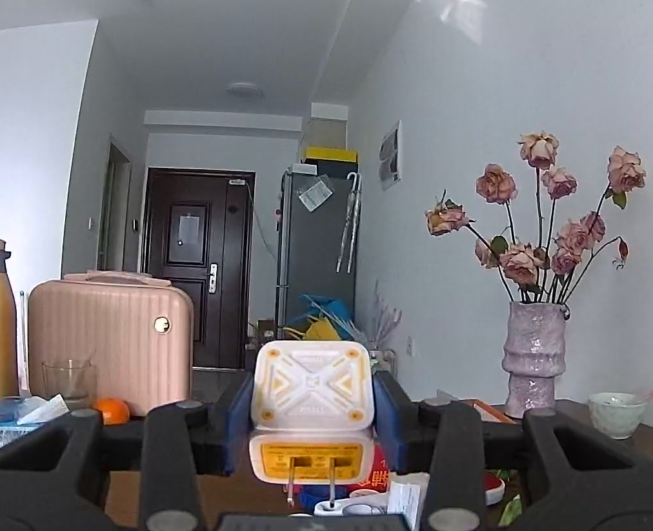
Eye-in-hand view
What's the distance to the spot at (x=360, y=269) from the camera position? It's 3.35 m away.
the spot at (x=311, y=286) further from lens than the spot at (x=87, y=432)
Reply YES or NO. YES
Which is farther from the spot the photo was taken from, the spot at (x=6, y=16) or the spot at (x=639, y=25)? The spot at (x=6, y=16), by depth.
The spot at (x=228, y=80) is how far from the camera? The camera is 3.85 m from the spot at (x=228, y=80).
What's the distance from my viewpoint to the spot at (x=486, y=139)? Close to 1.57 m.
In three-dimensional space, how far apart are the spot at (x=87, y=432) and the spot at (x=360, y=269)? About 3.28 m apart.
